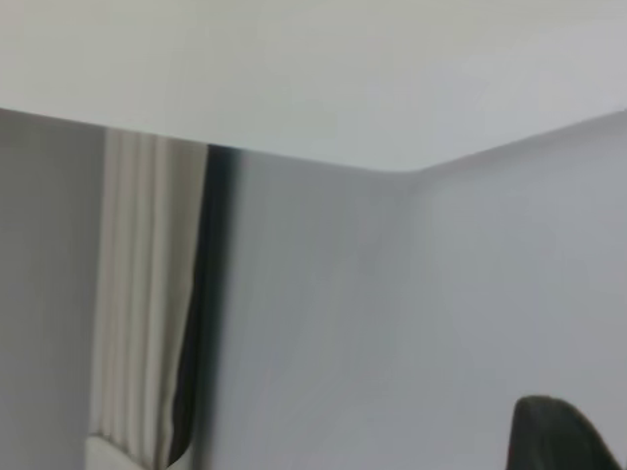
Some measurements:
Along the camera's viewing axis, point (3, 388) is 1620 millimeters out.
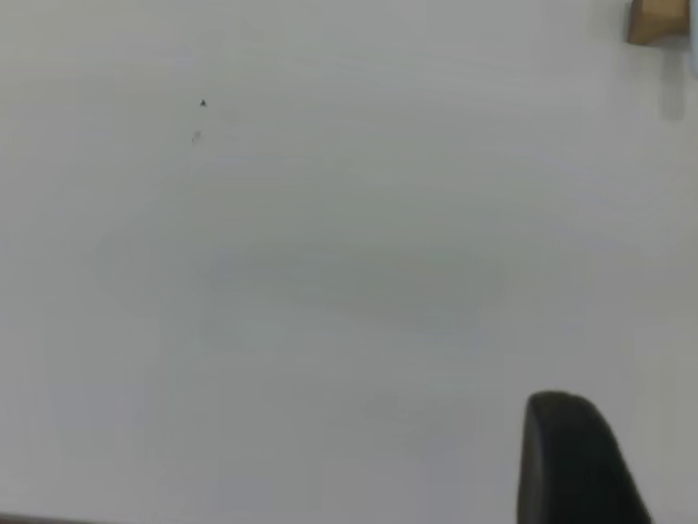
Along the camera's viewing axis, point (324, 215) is 518 millimeters out.
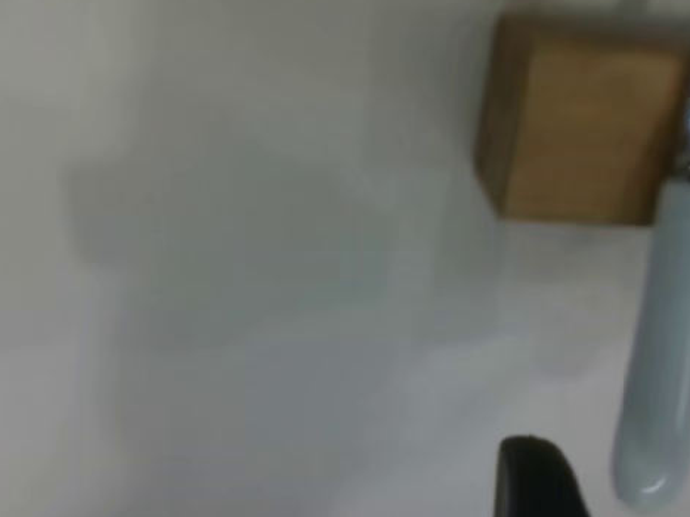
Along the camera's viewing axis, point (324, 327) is 200 millimeters out.
